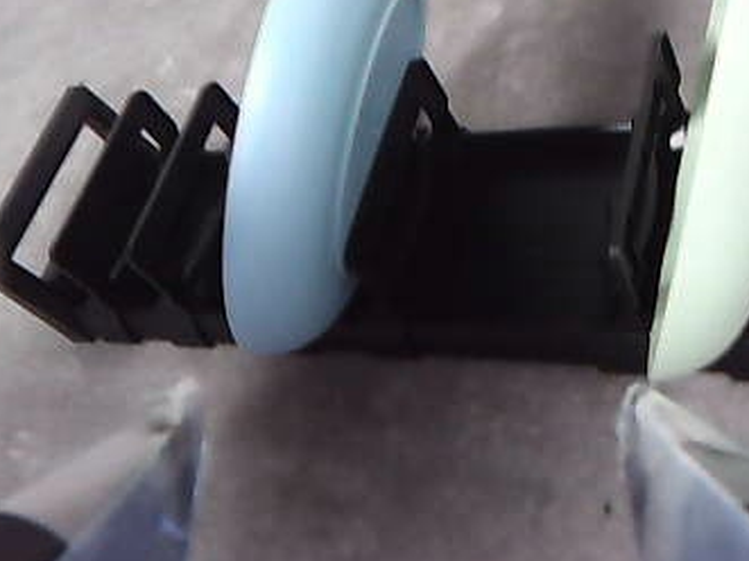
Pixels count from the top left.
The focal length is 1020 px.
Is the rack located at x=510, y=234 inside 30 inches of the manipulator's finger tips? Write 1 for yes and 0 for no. 1
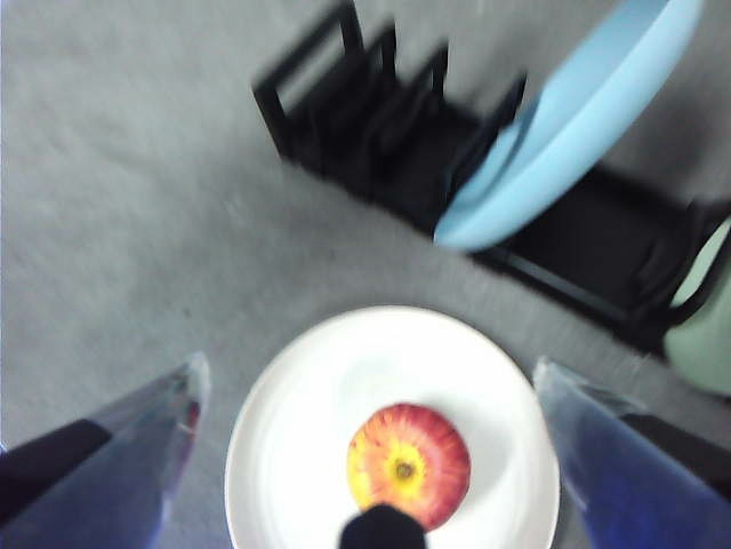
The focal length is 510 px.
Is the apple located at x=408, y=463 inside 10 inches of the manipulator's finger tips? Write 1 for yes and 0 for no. 1
